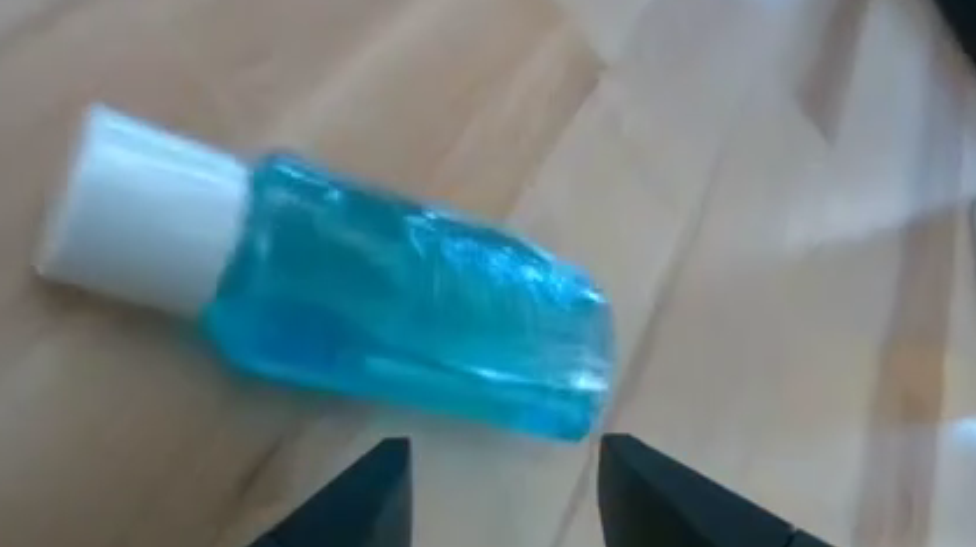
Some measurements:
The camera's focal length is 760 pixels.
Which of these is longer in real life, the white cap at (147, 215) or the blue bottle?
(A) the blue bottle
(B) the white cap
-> (A)
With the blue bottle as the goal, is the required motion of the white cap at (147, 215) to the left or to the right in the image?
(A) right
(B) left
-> (A)
